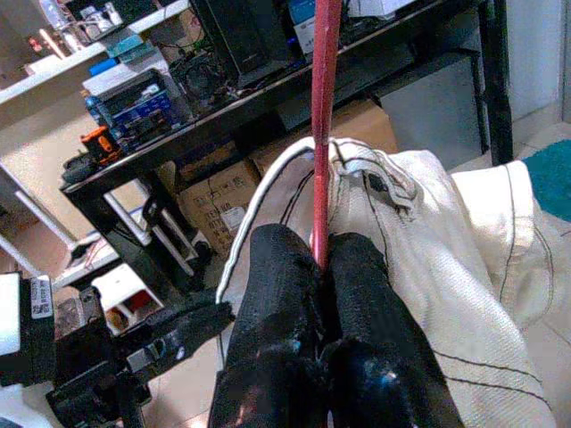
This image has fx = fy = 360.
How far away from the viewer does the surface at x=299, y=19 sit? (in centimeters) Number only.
103.1
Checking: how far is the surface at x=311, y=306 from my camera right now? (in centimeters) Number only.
6.5
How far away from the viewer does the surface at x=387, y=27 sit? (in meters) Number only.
0.966
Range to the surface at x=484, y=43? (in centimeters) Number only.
106.5
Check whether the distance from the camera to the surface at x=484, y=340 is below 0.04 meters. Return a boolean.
False
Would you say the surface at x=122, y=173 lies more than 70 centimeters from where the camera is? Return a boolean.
True
